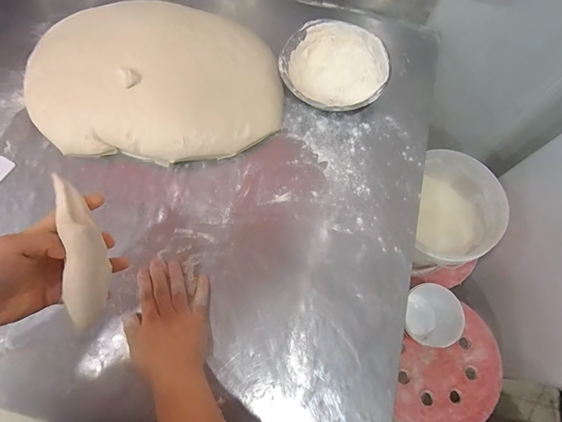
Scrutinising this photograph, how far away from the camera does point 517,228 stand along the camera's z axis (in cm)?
84.7

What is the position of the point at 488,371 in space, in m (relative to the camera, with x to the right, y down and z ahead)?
(0.472, 0.366, 0.803)

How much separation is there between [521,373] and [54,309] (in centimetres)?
100.6

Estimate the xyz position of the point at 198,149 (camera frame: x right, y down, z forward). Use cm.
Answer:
(-12.6, -9.3, 53.5)

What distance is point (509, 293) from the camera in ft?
2.919

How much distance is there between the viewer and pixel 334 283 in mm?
507

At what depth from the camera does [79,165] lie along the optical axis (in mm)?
543

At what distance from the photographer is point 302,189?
0.556m

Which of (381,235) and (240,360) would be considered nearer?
(240,360)

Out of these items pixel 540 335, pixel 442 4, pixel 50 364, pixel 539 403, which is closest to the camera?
pixel 50 364

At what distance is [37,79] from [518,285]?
109.2cm

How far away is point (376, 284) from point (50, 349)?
0.448 metres

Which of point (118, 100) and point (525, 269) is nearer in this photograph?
point (118, 100)

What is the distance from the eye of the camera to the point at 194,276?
499mm

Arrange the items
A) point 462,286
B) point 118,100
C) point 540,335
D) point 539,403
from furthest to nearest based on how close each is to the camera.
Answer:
point 539,403 > point 462,286 > point 540,335 > point 118,100

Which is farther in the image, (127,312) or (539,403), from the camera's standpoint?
(539,403)

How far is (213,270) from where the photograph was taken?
50.4 cm

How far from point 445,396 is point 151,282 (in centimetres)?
68.7

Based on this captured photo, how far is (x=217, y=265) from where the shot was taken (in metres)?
0.507

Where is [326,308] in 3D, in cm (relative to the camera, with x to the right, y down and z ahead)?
(6.4, 13.7, 49.5)

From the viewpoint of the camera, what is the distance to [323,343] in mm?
482

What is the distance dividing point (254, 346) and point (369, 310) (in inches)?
6.54

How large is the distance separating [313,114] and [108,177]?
1.135 ft
